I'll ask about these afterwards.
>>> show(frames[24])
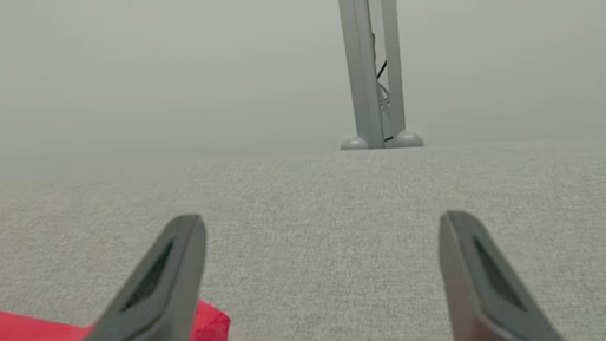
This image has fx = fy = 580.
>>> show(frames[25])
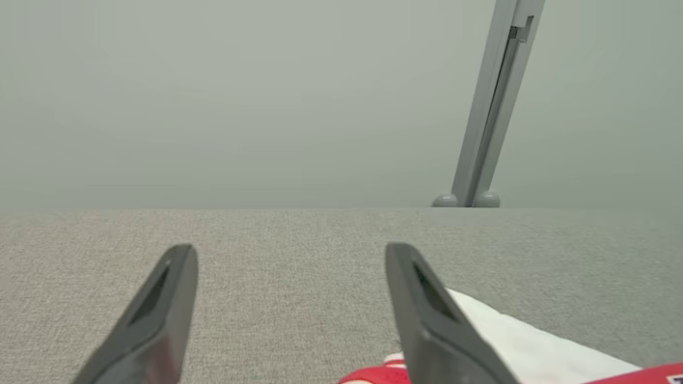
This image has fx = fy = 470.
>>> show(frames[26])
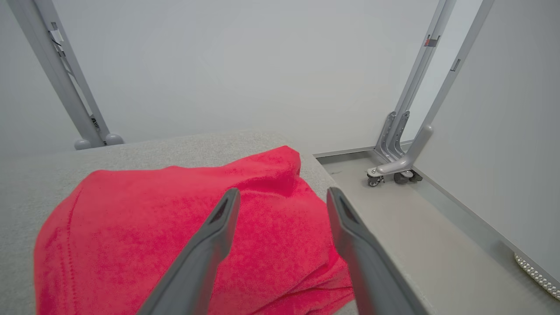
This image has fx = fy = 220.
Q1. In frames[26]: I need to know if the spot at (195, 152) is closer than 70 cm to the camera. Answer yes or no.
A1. yes

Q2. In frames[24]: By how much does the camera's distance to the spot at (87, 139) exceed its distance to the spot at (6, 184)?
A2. Around 33.7 cm deeper.

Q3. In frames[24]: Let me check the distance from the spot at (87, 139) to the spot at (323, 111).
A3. Best guess: 36.6 cm.

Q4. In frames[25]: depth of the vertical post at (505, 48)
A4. That's 68.7 cm.

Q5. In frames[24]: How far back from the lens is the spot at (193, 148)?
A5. I'd say 85.1 cm.

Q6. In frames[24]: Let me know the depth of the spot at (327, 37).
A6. That's 73.9 cm.

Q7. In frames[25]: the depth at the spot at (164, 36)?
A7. Around 59.9 cm.

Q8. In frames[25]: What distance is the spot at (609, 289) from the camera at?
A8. About 32.9 cm.

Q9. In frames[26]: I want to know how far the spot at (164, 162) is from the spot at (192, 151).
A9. roughly 4.6 cm

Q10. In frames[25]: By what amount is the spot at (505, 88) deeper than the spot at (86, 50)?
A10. The spot at (505, 88) sits 12.3 cm further back.

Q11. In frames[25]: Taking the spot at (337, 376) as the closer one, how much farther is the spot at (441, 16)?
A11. Estimated 40.8 cm.

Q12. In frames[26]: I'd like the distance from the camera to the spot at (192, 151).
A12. 33.8 cm, roughly.

